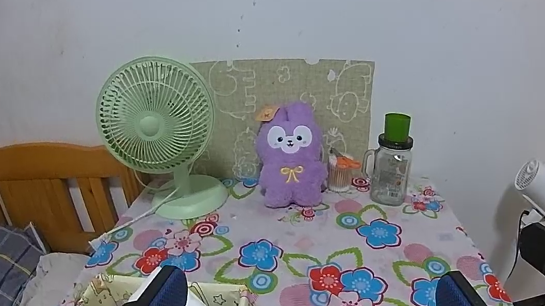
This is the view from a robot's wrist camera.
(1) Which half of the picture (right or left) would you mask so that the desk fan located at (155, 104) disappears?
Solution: left
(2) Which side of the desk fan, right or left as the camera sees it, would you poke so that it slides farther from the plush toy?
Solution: right
